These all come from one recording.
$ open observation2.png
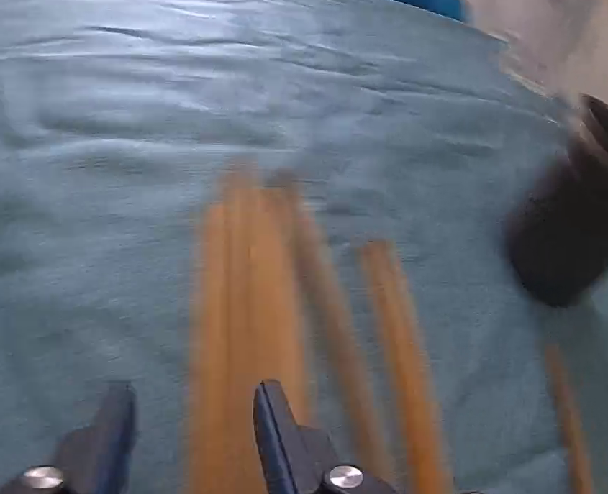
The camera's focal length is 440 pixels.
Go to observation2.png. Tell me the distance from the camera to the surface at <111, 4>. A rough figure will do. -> about 32 cm
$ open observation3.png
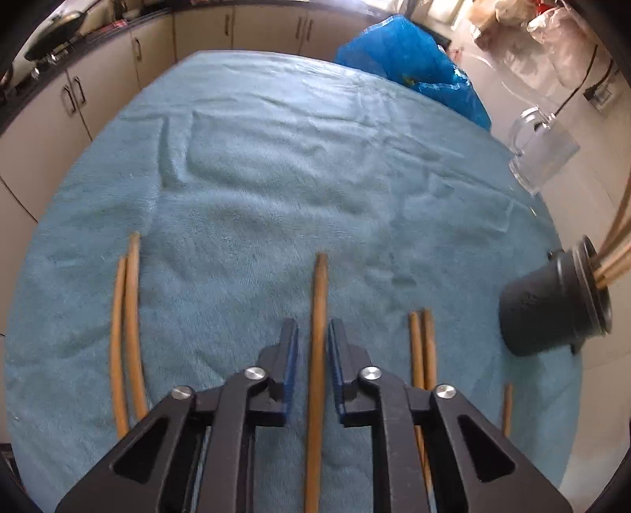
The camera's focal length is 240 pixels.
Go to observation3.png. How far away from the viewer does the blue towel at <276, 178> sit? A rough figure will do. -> about 17 cm
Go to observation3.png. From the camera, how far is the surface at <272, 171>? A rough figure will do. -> about 17 cm
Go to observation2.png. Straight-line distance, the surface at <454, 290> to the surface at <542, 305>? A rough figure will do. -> about 7 cm
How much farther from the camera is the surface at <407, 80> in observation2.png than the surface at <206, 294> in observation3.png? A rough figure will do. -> 21 cm
